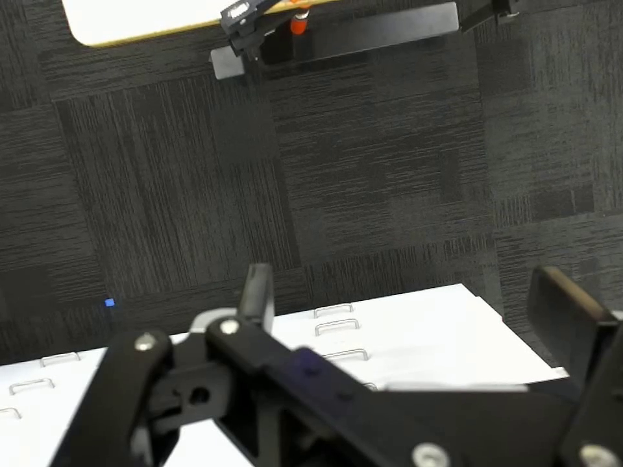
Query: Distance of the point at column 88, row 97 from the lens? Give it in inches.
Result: The depth is 54.4 in.
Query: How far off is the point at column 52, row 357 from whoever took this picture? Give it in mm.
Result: 1371 mm.
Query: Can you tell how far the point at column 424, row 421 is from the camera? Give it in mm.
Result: Maybe 83 mm.
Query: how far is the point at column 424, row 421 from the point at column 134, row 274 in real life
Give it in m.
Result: 1.532 m
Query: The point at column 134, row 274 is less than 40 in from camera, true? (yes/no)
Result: No.
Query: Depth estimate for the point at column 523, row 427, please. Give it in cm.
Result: 8.6 cm, roughly.
